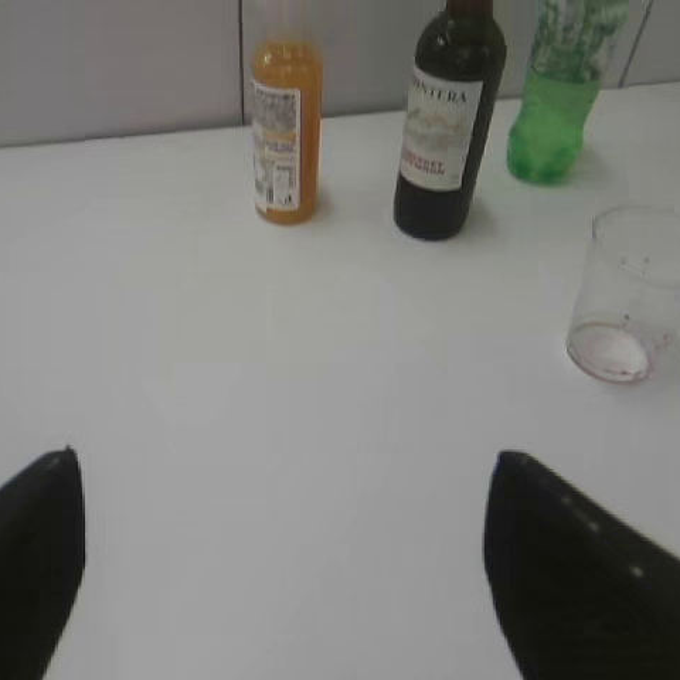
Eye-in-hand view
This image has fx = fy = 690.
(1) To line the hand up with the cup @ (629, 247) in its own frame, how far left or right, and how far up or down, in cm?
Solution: 21.8 cm right / 3.7 cm down.
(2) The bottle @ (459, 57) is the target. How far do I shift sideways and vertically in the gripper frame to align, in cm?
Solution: 11.4 cm right / 7.3 cm up.
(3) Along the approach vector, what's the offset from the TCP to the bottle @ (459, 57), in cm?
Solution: 36.6 cm.
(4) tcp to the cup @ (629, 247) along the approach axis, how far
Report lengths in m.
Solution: 0.322 m.
